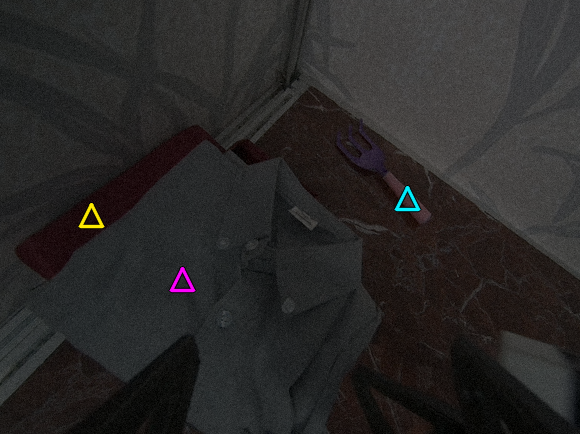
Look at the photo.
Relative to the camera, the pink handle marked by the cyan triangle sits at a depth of 44.3 centimetres.
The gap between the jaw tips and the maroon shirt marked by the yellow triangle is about 33.3 centimetres.
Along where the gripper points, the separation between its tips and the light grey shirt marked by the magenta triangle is 10.5 centimetres.
